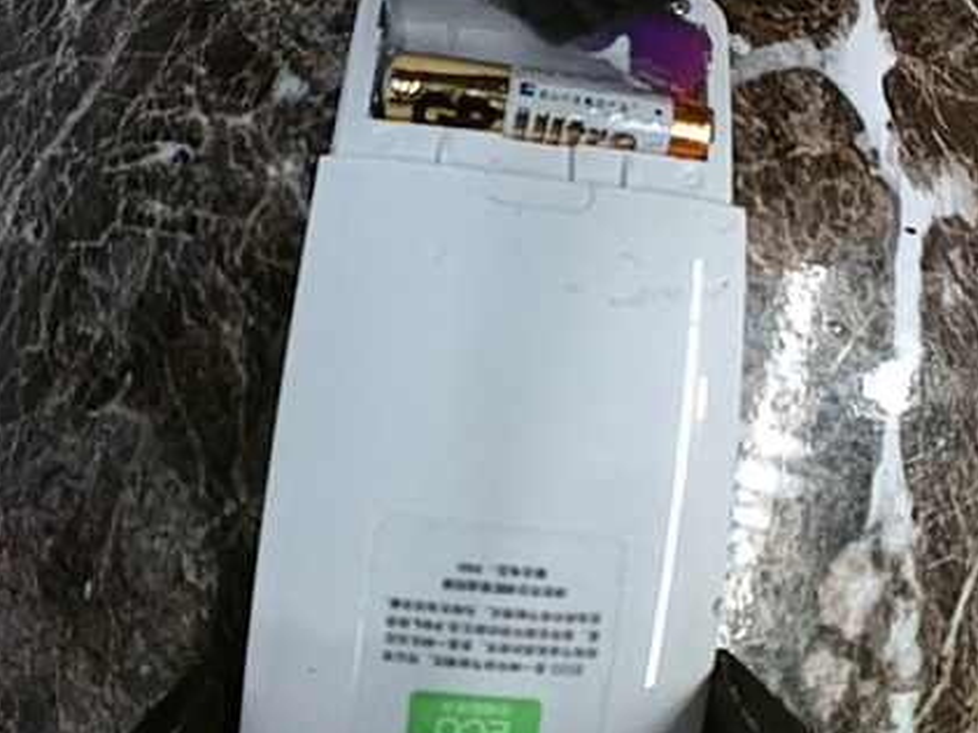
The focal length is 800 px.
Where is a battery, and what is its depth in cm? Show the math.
Location: (536, 105)
Endpoints: (381, 81), (712, 134)
Size in pixels = sqrt((712 - 381)^2 + (134 - 81)^2) = 335 px
Actual size ≈ 4.4 cm
Distance from the camera = focal length * actual size / size in pixels = 800 * 4.4 / 335 = 10.5 cm
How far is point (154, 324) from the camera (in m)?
0.108
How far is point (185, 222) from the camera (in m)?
0.112
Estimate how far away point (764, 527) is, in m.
0.102
